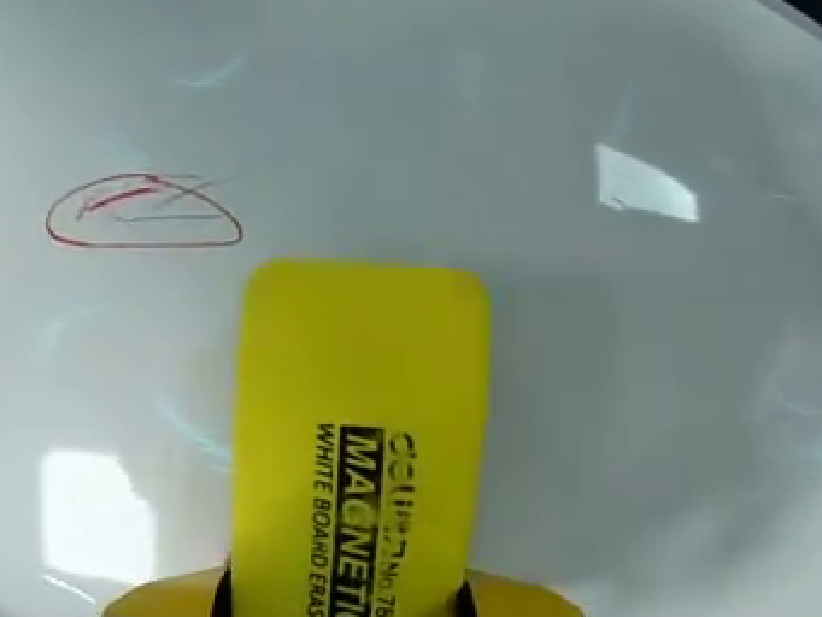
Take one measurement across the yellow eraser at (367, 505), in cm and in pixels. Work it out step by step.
True span ≈ 4.3 cm
Edges: (235, 499), (474, 511)
Apparent span = √((474 − 235)² + (511 − 499)²) = 239 px
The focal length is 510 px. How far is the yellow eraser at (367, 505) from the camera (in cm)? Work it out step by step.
Distance = focal length × true span / apparent span = 510 × 4.3 / 239 = 9.2 cm
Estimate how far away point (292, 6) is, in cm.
13.1
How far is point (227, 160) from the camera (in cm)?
12.7
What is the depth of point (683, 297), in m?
0.121
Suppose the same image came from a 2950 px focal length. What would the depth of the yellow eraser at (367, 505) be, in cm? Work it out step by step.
Distance = focal length × true span / apparent span = 2950 × 4.3 / 239 = 53.1 cm
